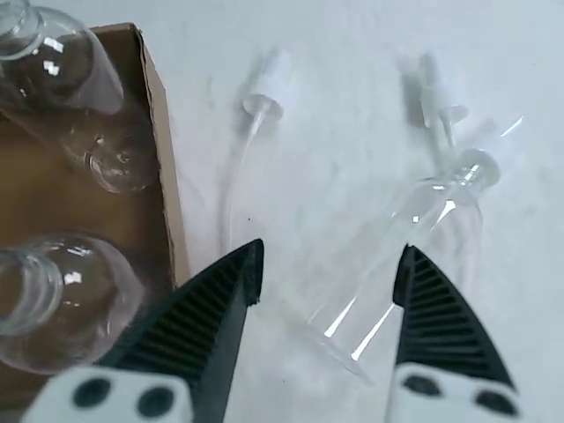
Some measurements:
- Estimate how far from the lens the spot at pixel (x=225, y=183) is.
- 229 millimeters
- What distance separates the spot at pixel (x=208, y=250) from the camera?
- 215 millimeters
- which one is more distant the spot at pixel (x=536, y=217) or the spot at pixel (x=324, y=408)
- the spot at pixel (x=536, y=217)
